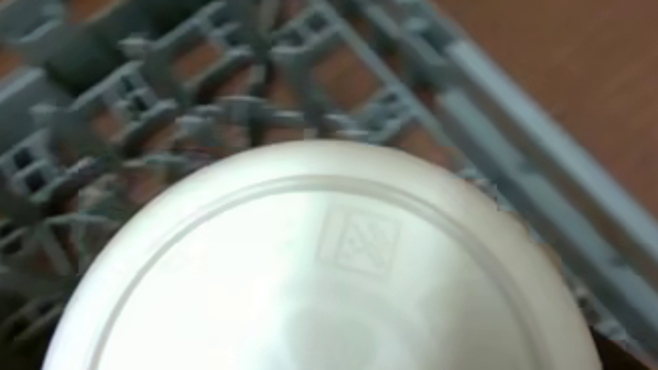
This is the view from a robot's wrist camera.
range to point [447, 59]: 28.4 centimetres.
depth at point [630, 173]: 34.7 centimetres.
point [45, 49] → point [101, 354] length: 30.9 centimetres.
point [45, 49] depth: 33.6 centimetres.
